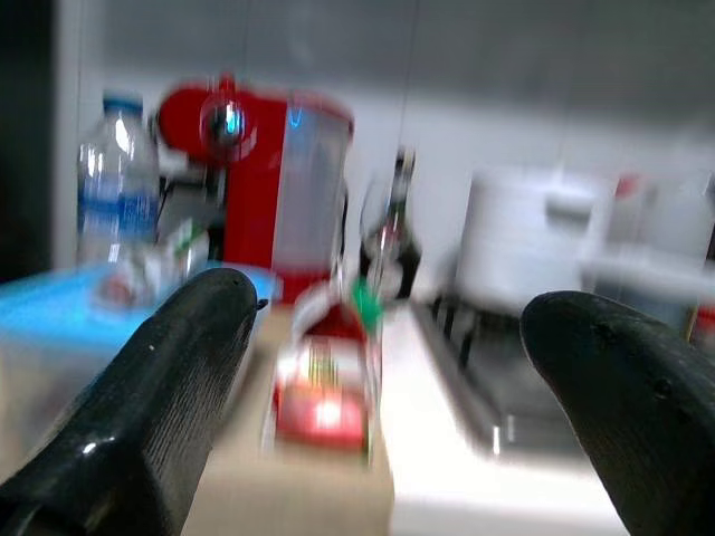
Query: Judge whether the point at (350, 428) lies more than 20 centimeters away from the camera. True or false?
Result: true
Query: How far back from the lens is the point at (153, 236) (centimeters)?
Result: The camera is 45.4 centimeters from the point at (153, 236).
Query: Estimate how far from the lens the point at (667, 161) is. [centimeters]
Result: Approximately 85.2 centimeters.
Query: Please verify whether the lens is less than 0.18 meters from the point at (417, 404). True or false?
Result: false
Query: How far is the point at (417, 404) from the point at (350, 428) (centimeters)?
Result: That's roughly 10.0 centimeters.
